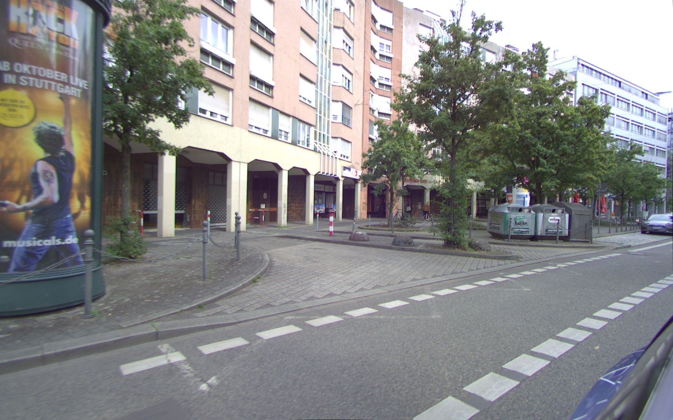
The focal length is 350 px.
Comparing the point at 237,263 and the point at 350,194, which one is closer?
the point at 237,263

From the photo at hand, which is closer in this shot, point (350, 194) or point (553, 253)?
point (553, 253)

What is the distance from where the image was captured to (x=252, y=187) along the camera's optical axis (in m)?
20.8

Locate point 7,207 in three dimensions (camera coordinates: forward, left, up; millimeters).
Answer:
(4180, 3899, -14)

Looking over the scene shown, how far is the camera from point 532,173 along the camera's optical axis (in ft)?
58.4

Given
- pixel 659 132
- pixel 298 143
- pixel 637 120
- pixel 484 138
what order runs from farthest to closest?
pixel 659 132 → pixel 637 120 → pixel 298 143 → pixel 484 138

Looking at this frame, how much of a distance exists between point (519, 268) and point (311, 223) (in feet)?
48.2

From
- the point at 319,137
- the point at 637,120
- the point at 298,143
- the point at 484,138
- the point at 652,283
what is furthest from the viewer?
the point at 637,120

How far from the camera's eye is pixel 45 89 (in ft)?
14.3

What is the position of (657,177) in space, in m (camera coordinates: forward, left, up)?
(34.40, -32.12, 2.67)

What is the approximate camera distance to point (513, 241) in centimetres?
1492

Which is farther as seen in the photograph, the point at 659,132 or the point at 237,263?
the point at 659,132

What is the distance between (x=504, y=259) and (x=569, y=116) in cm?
1111

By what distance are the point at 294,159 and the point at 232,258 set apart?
12.6 m

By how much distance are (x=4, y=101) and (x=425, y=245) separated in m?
11.1

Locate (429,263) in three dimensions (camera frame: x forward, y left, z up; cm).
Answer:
(941, -263, -148)

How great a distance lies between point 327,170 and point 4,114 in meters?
20.3

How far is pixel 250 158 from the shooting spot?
1682cm

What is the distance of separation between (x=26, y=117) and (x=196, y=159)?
12.6 meters

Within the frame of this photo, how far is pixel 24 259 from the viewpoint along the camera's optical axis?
13.9 ft

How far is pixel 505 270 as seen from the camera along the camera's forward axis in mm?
8919

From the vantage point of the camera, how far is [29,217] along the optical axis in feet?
14.0

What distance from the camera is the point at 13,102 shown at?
419 centimetres
